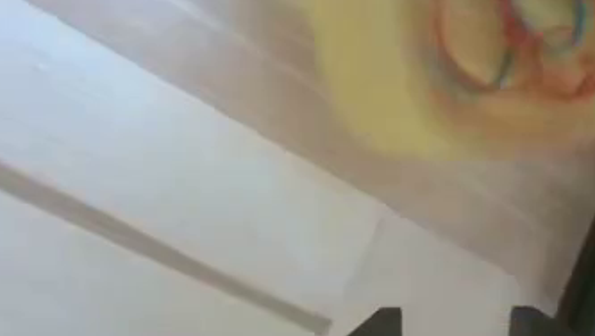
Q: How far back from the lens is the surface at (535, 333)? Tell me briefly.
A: 8.5 cm.
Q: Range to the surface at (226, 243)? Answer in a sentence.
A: That's 16.7 cm.
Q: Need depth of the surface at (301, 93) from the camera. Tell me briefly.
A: 17.5 cm from the camera.
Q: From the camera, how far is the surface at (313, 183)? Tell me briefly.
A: Depth: 17.4 cm.
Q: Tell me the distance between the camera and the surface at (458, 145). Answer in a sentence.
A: That's 18.3 cm.
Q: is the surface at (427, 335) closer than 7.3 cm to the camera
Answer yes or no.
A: no
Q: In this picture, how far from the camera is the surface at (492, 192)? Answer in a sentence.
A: It's about 18.5 cm away.
